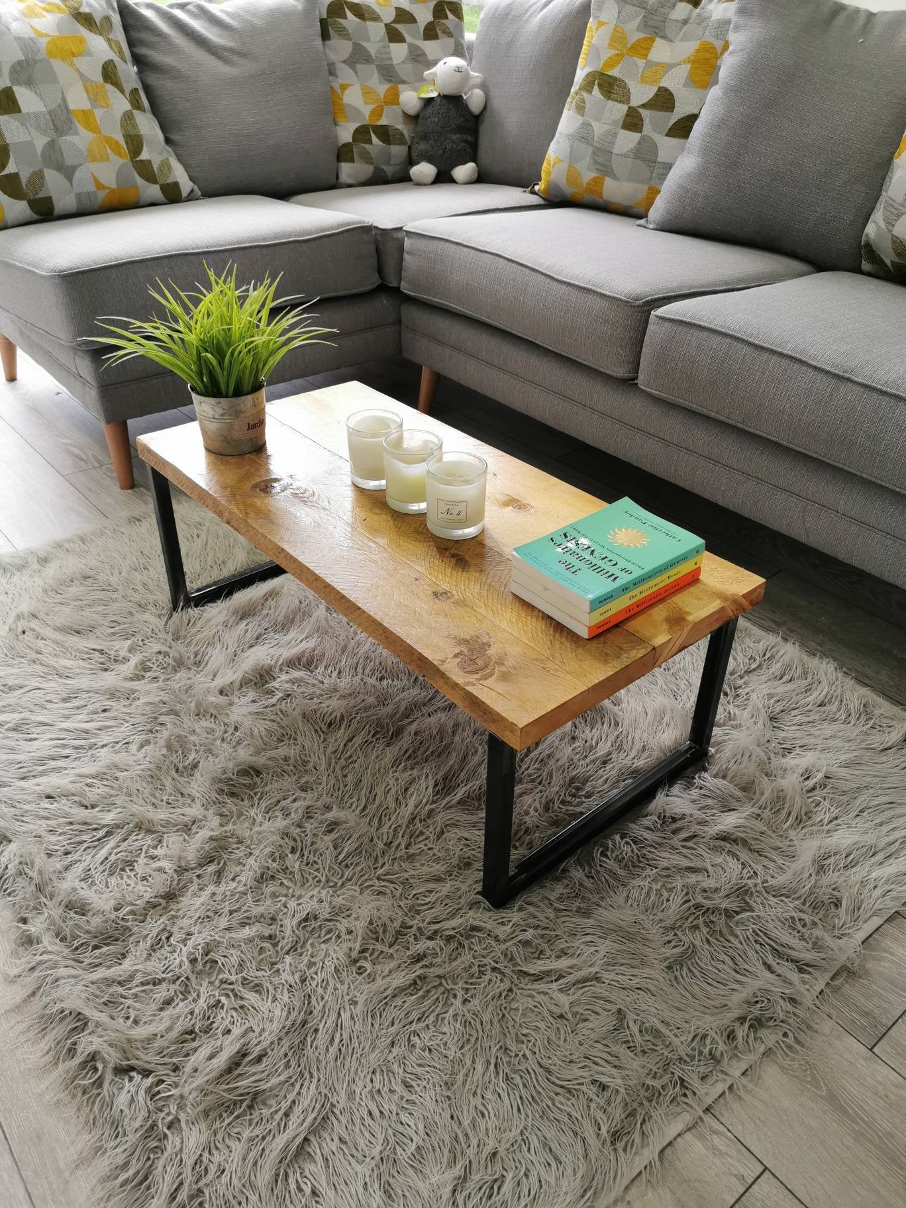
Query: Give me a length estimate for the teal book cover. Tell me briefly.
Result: Maybe 0.22 m.
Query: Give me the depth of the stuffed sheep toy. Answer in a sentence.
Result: Its depth is about 2.91 m.
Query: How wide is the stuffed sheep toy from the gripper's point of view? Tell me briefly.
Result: Close to 0.17 m.
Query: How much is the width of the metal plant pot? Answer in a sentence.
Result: I'd estimate 0.09 m.
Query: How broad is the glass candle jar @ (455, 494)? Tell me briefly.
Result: Probably around 0.07 m.
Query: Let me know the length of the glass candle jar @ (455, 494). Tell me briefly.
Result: Estimated 0.11 m.
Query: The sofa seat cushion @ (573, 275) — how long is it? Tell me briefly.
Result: Probably 0.72 m.
